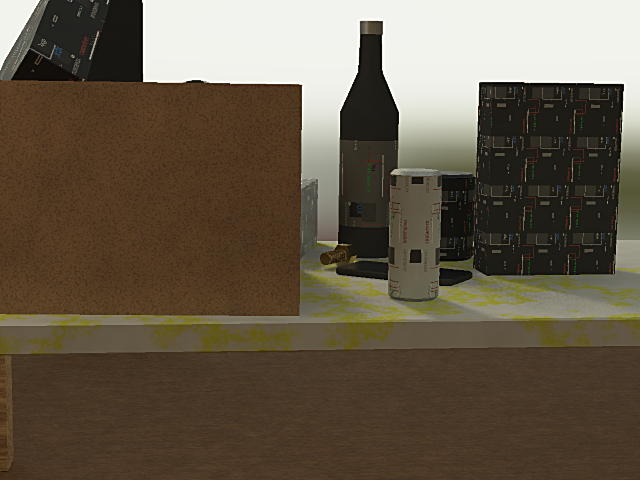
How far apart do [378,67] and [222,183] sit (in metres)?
0.450

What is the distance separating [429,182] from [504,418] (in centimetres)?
255.6

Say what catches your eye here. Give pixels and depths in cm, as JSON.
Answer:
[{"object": "bolt", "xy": [339, 255], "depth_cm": 139.1}, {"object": "can", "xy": [414, 234], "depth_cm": 116.5}]

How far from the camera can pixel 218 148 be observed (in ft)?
3.524

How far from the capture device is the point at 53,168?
1071mm

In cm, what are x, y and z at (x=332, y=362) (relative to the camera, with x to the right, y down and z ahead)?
(4.7, 45.8, 428.9)

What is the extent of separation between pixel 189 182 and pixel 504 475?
2195mm

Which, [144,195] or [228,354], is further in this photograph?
[228,354]

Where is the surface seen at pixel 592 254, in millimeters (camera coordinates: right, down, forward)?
(324, 17, 1362)

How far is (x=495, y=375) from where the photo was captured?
4.130 meters

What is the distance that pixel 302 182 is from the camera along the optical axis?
1535 millimetres

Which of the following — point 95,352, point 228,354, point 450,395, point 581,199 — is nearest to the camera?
point 95,352

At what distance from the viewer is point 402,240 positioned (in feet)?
3.839

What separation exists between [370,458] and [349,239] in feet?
5.994

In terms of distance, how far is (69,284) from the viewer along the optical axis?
42.78 inches

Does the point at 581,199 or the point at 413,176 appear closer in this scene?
the point at 413,176

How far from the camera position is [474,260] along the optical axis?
139.5cm

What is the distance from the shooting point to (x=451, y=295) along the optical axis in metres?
1.218
